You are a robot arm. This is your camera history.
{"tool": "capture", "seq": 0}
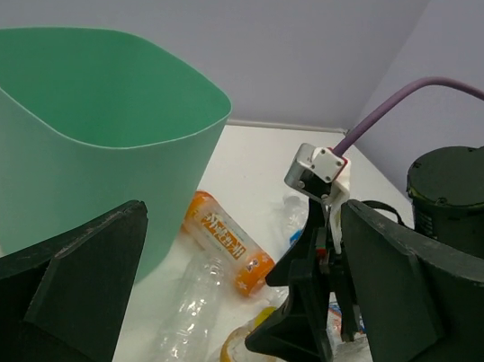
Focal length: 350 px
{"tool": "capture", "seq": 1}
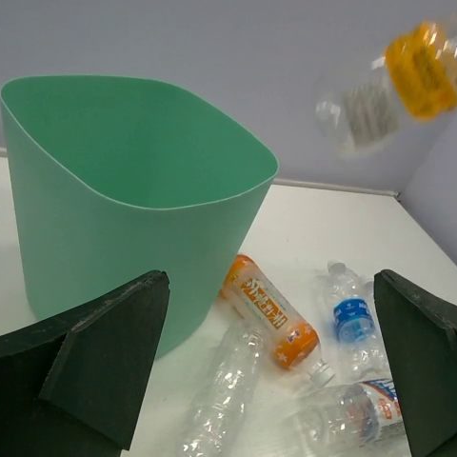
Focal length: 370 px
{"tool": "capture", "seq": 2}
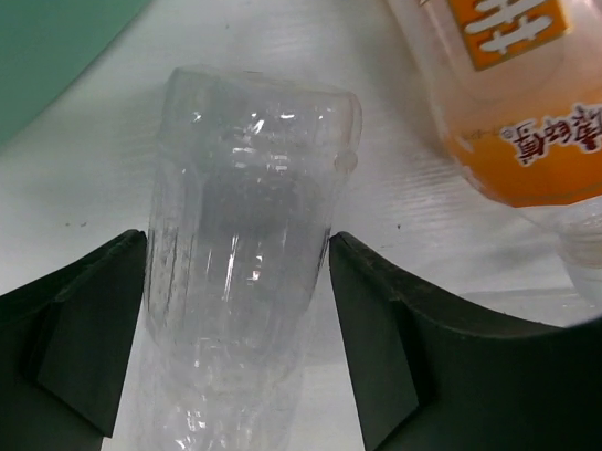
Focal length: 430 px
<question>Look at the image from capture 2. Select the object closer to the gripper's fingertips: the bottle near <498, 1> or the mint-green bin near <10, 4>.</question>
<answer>the bottle</answer>
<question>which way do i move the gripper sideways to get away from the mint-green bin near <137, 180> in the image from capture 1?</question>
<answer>right</answer>
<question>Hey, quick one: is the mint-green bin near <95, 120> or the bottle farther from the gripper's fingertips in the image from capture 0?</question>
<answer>the mint-green bin</answer>
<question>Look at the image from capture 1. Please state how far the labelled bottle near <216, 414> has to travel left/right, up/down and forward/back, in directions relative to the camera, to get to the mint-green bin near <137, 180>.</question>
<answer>left 12.0 cm, then up 25.7 cm, then forward 9.5 cm</answer>
